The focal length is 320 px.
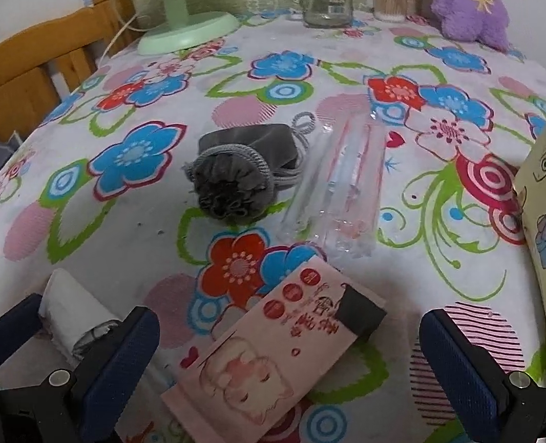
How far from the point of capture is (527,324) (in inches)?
4.19

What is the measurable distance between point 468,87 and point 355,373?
0.286 metres

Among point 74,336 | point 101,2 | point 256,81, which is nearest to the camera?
point 74,336

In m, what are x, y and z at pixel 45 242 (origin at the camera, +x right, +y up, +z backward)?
(-0.158, -0.015, -0.178)

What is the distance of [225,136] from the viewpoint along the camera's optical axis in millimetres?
166

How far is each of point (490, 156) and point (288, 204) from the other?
149 millimetres

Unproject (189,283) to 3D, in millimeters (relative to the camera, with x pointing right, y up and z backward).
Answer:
(-40, -30, -147)

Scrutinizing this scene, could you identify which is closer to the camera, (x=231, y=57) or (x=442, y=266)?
(x=442, y=266)

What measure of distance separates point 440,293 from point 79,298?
165mm

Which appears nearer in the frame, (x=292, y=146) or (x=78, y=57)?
(x=292, y=146)

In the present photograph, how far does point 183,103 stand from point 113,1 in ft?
1.375

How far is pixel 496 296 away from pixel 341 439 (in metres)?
0.096

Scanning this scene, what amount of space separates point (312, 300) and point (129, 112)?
0.860ft

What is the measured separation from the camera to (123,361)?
0.266ft

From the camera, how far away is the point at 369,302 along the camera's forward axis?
0.401 feet

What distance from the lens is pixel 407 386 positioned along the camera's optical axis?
0.339ft

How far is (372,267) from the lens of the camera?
0.462ft

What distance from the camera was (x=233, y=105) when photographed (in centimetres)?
25.2

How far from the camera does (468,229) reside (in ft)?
0.479

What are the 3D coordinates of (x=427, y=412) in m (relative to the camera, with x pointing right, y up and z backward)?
(0.059, -0.074, -0.095)

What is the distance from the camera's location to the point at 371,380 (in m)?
0.108

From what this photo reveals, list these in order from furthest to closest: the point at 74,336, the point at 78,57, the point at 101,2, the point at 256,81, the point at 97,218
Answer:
the point at 78,57, the point at 101,2, the point at 256,81, the point at 97,218, the point at 74,336

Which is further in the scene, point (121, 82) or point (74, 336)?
point (121, 82)
